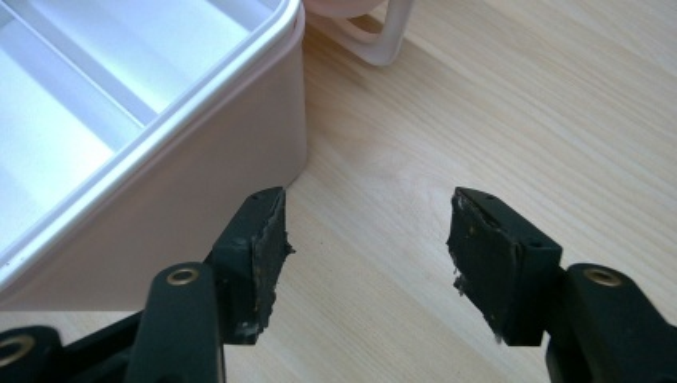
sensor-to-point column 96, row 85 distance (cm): 14
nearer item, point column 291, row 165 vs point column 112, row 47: point column 112, row 47
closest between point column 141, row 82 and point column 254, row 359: point column 141, row 82
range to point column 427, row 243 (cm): 23
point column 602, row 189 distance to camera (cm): 25
